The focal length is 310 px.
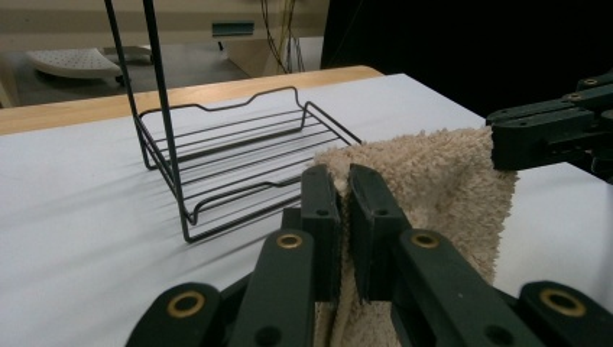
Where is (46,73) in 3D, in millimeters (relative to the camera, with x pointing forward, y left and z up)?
(1486, 1241, 481)

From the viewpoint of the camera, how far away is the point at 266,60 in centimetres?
178.7

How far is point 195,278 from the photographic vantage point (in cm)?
23.6

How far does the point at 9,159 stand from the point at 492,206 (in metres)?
0.399

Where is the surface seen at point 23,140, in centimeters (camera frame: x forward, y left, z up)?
(32.0, 29.2, 3.4)

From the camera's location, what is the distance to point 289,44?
1.711 meters

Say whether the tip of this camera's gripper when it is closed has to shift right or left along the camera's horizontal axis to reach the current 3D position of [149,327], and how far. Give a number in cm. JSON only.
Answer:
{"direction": "left", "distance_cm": 3.5}

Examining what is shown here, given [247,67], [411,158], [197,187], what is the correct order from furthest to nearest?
[247,67] > [197,187] > [411,158]

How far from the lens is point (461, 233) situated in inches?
5.64

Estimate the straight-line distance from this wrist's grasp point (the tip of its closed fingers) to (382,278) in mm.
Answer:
44

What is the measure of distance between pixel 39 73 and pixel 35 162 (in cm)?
174.9

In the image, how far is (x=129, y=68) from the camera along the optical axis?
1.770 m

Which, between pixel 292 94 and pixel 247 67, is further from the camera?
pixel 247 67

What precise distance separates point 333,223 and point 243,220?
0.226 m

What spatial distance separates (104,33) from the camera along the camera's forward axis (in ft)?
3.904

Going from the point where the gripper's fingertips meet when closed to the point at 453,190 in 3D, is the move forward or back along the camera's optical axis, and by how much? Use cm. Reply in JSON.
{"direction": "forward", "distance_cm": 2.0}

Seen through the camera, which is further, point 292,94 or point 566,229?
point 292,94

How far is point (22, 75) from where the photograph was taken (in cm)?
152.5

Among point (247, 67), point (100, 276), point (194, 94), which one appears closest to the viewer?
point (100, 276)

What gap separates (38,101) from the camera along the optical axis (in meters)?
1.395

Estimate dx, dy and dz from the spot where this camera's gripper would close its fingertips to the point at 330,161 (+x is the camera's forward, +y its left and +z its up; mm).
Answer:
(-13, 2, 11)

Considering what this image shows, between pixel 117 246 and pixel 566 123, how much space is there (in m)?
0.296

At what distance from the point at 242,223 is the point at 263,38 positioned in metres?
1.519

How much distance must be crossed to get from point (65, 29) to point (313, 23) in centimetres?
111.6

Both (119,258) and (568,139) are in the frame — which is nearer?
(568,139)

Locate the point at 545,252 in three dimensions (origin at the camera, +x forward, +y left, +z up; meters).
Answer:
(0.320, -0.246, -0.081)

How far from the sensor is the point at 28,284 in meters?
0.213
